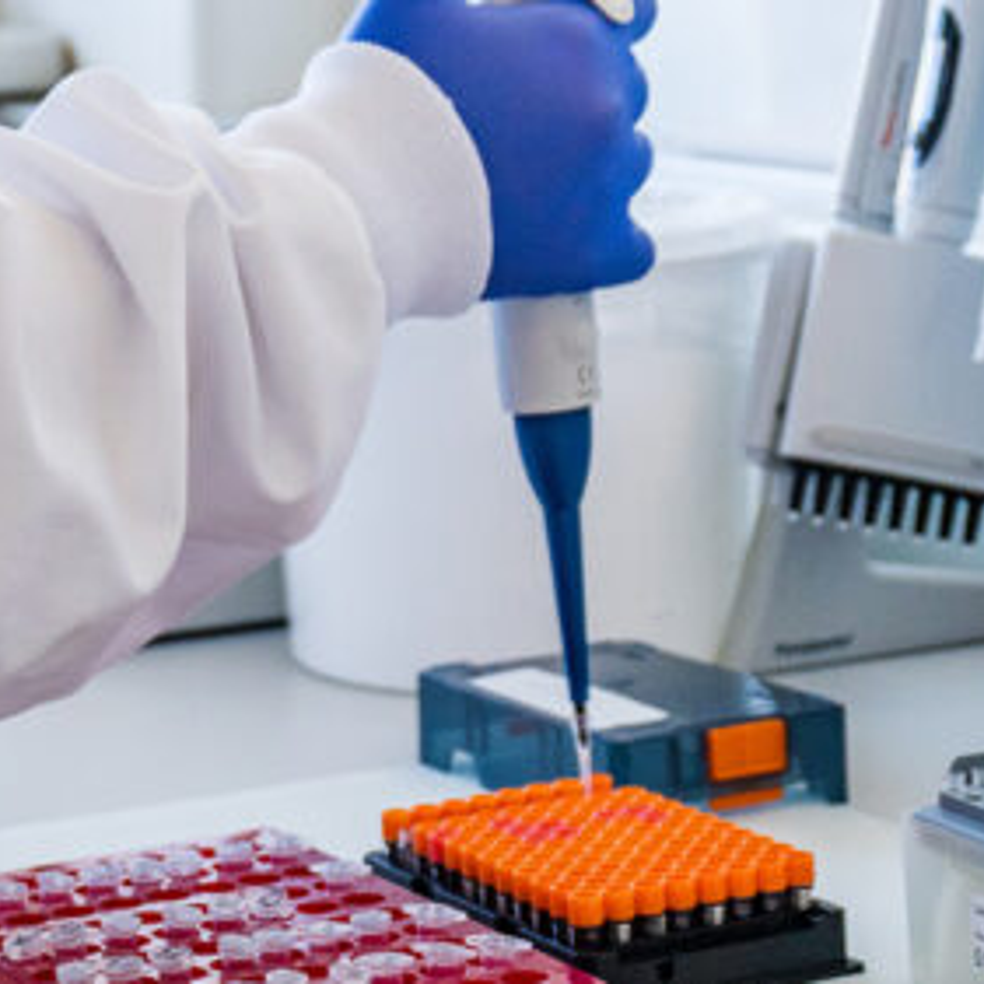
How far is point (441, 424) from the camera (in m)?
1.24
